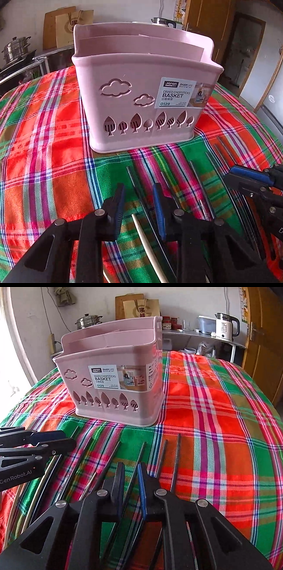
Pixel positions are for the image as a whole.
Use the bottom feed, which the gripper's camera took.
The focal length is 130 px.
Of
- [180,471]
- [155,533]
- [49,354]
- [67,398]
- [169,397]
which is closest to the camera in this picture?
[155,533]

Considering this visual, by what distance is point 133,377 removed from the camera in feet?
0.453

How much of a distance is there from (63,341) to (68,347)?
0.57 inches

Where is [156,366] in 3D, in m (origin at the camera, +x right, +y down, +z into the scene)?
(0.018, -0.073, 0.148)

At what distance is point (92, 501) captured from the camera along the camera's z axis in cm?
6.5

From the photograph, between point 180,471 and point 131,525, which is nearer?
point 131,525

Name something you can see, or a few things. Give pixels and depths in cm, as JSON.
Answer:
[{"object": "dark chopstick", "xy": [142, 452], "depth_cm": 15.6}]

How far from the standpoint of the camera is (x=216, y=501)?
0.107 meters

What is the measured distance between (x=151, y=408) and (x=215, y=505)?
0.141 meters

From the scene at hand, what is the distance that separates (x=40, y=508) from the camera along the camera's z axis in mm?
106

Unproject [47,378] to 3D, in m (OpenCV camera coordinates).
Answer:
(-0.349, -0.193, 0.386)

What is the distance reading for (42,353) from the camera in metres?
0.912

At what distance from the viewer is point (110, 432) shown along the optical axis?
181mm

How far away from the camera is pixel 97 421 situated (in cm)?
20.3

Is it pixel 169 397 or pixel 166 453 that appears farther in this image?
pixel 169 397

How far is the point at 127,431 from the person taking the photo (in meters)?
0.181

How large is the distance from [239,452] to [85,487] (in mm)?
196

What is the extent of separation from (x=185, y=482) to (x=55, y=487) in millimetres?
154
